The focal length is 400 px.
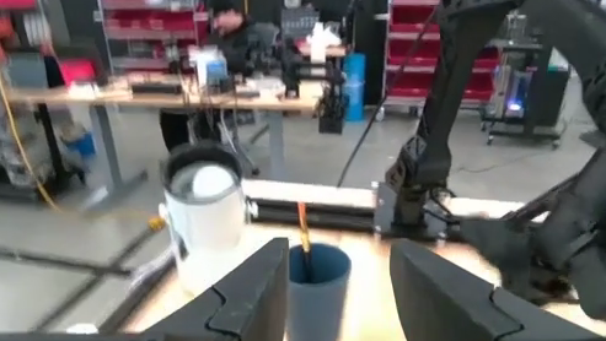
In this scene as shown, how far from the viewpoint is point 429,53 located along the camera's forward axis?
402.4 cm

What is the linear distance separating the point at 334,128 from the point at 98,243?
1.48m

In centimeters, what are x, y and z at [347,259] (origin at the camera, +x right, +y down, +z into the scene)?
(4.8, 9.7, 42.9)

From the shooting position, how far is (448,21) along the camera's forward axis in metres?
0.50

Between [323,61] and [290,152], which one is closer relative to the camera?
[323,61]

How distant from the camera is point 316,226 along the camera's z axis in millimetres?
722

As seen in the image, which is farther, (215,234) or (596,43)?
(215,234)

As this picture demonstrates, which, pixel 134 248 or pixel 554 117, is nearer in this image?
pixel 134 248

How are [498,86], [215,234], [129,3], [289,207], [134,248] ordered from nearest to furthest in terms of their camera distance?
[215,234], [289,207], [134,248], [498,86], [129,3]

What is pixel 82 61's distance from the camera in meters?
2.45

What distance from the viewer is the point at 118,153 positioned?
138.49 inches

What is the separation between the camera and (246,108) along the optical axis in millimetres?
2039

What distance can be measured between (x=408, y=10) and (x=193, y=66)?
8.459 feet

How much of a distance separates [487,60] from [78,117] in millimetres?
3762

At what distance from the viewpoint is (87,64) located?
97.28 inches

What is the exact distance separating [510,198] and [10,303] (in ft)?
9.58

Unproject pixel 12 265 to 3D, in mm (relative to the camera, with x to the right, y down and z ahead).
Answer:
(-1501, 494, 2025)

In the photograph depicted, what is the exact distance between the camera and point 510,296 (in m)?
0.07

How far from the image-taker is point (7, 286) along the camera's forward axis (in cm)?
186.6

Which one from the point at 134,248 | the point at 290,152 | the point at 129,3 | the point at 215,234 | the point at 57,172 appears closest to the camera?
the point at 215,234

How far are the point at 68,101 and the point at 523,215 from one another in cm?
227.8

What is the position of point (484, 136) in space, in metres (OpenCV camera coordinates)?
(1.789, -0.329, 3.906)

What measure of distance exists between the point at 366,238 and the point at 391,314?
0.18 m
